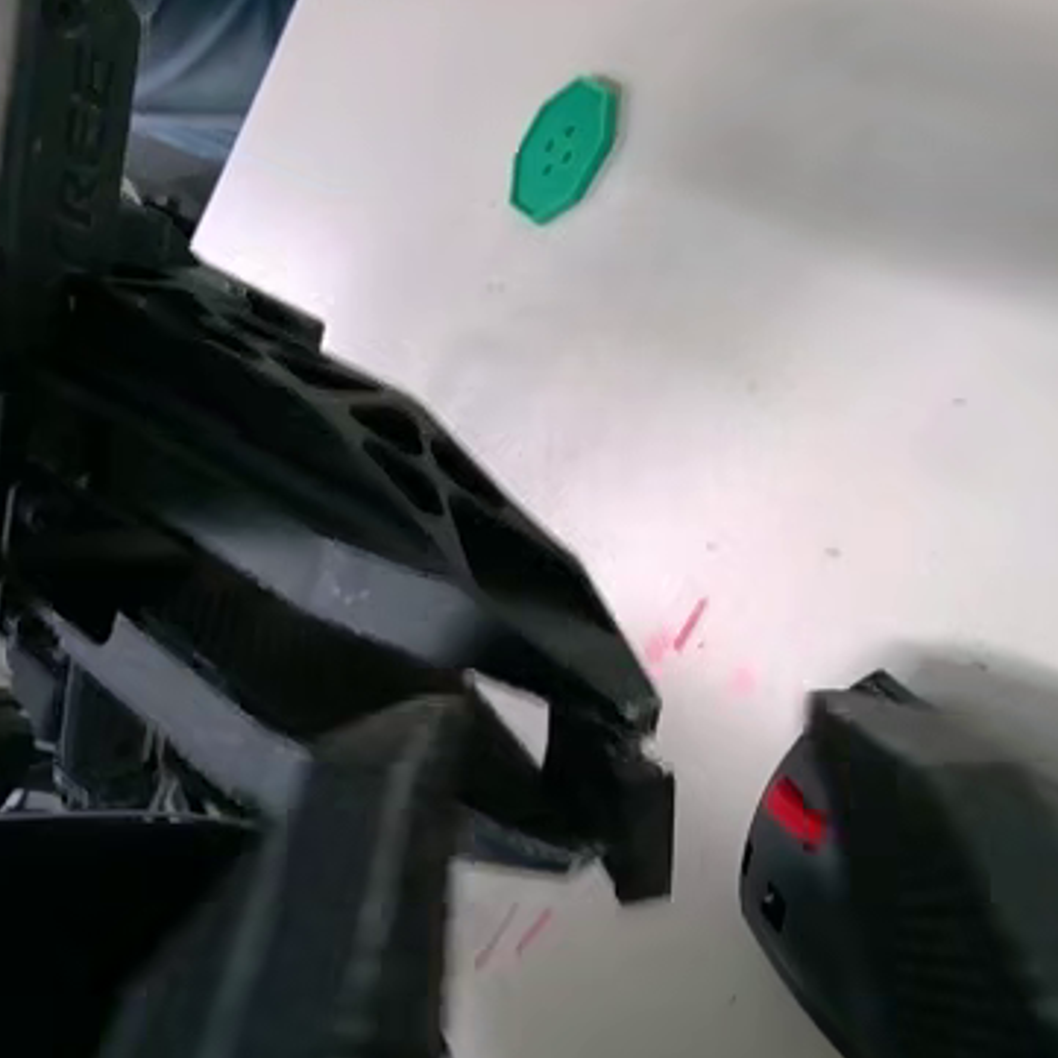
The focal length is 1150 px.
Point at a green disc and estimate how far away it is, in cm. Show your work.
Location: (558, 148)
Edge pixels: (525, 217), (605, 78)
Size in pixels = √((605 − 525)² + (217 − 78)²) = 160 px
True size ≈ 4.7 cm
Depth = focal length × true size / size in pixels = 1150 × 4.7 / 160 = 33.8 cm
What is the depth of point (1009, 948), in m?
0.063
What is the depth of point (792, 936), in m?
0.201
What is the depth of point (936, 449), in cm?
23.1
